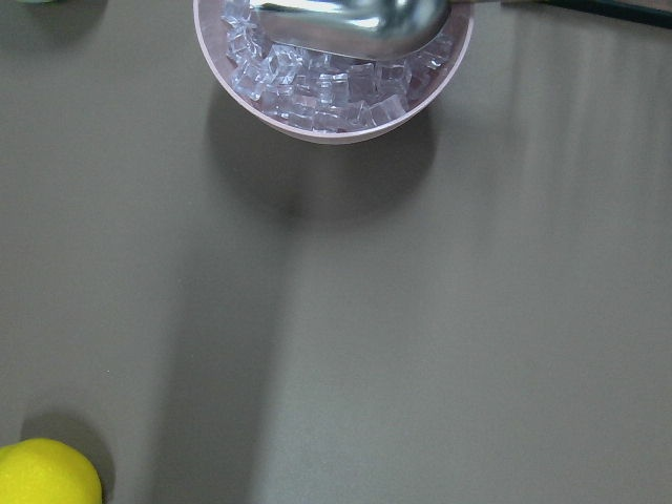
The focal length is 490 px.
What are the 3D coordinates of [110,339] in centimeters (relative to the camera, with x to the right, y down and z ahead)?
(-19.4, 7.6, 41.6)

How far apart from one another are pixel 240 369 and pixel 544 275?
0.273 meters

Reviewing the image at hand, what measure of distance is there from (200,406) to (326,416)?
0.350 feet

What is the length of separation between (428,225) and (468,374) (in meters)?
0.132

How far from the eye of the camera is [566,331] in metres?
0.416

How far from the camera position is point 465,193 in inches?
16.84

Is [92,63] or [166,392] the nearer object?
[166,392]

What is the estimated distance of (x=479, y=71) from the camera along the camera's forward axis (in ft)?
1.439

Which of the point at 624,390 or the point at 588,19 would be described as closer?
the point at 624,390

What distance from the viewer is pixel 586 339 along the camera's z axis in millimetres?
416

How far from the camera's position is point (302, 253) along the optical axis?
423mm

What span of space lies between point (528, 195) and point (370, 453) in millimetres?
260

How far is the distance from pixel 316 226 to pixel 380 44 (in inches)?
6.14

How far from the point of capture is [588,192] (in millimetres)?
428

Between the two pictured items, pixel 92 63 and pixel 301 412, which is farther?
pixel 92 63

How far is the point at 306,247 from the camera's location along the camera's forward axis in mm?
423

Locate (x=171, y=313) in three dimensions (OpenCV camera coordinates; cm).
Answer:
(-14.3, 5.4, 41.8)

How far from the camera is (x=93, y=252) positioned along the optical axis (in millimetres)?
423

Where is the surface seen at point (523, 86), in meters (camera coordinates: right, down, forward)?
(0.168, -0.148, 0.437)

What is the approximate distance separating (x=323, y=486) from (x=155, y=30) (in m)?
0.428

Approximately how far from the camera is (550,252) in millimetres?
423
